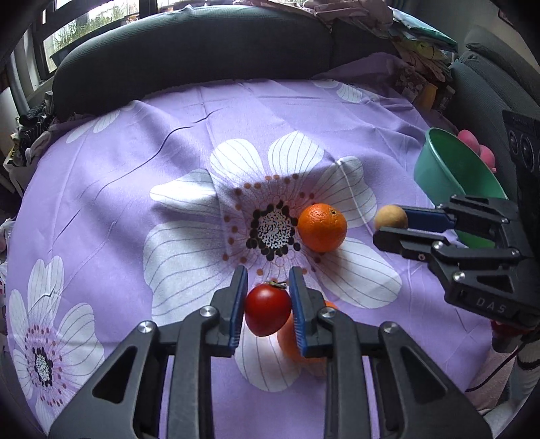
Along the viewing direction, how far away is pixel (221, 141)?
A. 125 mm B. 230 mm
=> B
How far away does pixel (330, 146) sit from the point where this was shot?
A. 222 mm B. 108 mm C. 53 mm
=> A
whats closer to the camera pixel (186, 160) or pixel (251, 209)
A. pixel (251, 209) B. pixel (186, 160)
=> A
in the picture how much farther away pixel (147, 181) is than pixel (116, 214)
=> 34 mm.
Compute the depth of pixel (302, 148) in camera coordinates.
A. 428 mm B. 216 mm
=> B
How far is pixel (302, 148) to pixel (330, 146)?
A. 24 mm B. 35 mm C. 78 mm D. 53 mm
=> B
